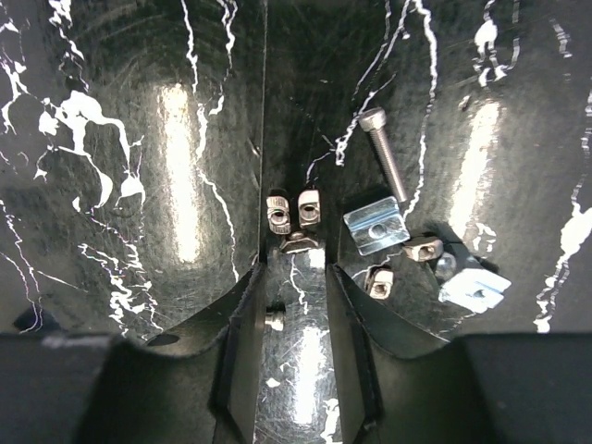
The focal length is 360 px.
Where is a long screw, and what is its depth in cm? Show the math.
Location: (373, 120)
Edge pixels: (370, 110), (390, 188)
Apparent size = √((390 - 370)² + (188 - 110)²) = 81 px
Actual size ≈ 2.9 cm
Distance from the camera = focal length × actual size / apparent size = 360 × 2.9 / 81 = 12.9 cm
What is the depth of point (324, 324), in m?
0.17
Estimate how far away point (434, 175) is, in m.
0.13
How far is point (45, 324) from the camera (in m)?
0.17
